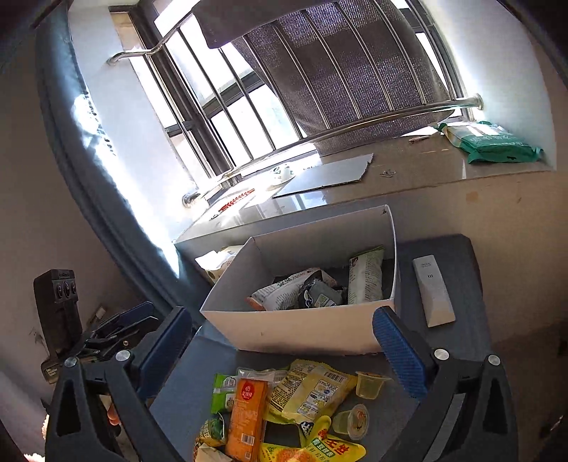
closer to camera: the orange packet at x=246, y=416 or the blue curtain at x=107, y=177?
orange packet
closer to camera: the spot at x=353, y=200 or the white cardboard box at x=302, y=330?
white cardboard box at x=302, y=330
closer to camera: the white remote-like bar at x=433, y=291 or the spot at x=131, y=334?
spot at x=131, y=334
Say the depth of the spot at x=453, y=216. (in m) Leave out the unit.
0.328
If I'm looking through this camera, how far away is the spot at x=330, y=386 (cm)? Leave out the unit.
22.5
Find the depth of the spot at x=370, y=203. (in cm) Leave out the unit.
39.4
